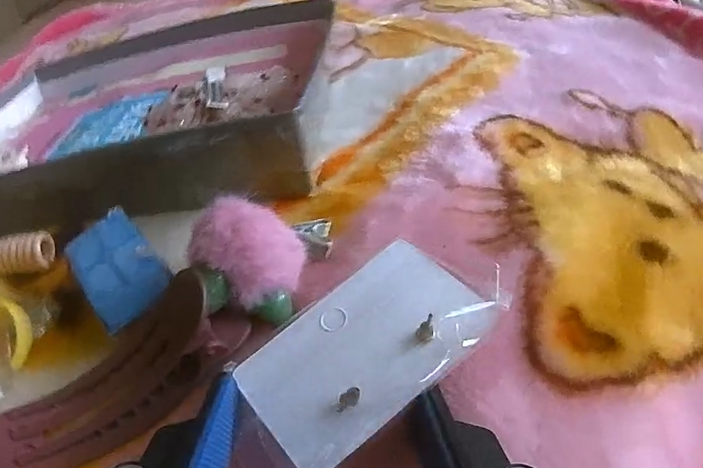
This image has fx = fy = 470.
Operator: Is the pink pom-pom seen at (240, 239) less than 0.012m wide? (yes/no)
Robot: no
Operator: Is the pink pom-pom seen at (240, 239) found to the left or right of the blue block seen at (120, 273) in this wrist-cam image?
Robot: right
